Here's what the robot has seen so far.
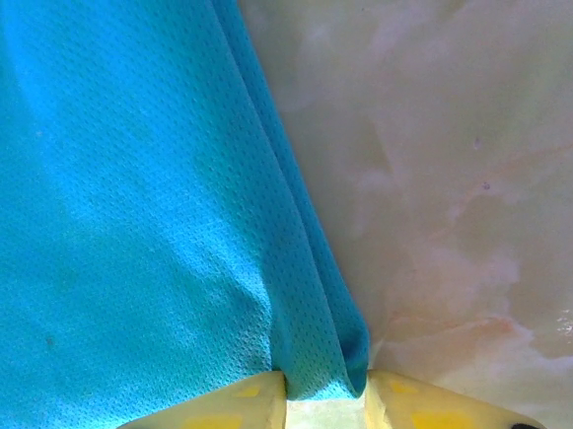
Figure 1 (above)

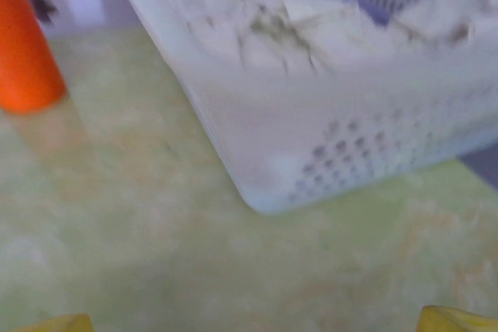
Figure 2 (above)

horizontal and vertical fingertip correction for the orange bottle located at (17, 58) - 16.3 cm left, 6.8 cm up.
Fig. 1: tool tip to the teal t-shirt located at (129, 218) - 6.2 cm.
